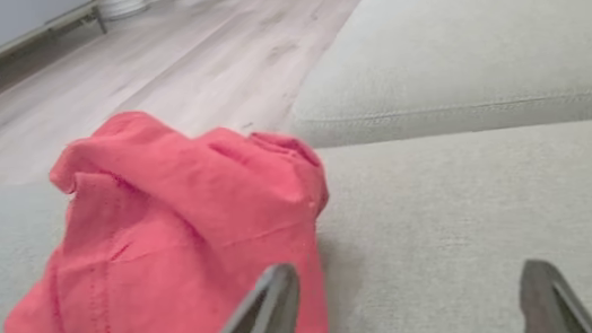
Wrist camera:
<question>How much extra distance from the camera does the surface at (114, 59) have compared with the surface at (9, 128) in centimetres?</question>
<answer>52.0cm</answer>
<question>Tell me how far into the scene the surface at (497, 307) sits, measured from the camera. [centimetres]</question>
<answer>25.0cm</answer>
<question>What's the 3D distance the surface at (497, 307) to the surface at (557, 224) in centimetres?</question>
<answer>7.5cm</answer>
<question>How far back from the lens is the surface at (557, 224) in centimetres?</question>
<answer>29.3cm</answer>
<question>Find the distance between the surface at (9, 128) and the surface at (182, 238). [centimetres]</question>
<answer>207.1cm</answer>
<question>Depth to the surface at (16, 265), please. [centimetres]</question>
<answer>42.0cm</answer>
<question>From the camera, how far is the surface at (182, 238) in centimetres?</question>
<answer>24.4cm</answer>
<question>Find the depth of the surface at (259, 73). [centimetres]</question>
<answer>196.6cm</answer>
